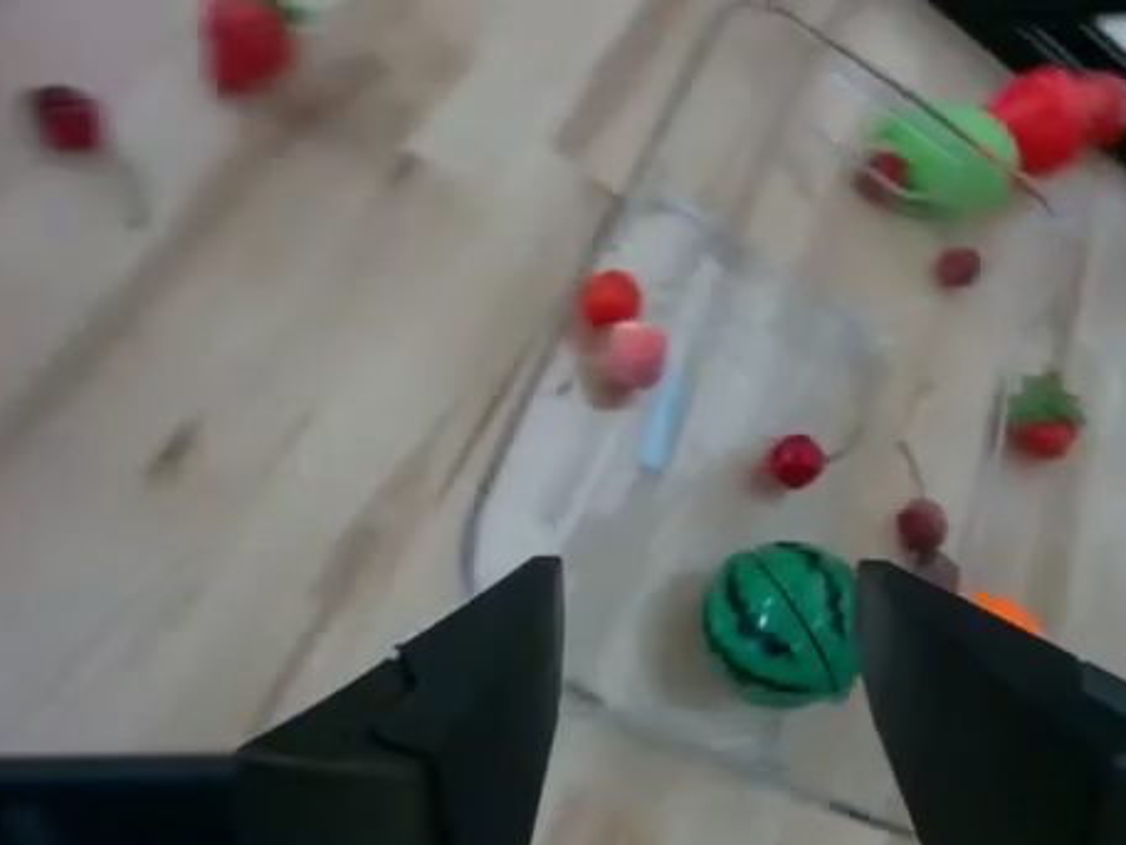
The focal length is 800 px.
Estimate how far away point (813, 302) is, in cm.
39.7
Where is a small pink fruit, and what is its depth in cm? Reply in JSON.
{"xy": [635, 342], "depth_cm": 32.3}
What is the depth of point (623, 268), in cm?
35.8
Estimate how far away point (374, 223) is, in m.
0.317
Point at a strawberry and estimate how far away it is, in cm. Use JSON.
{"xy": [1045, 408], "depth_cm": 40.5}
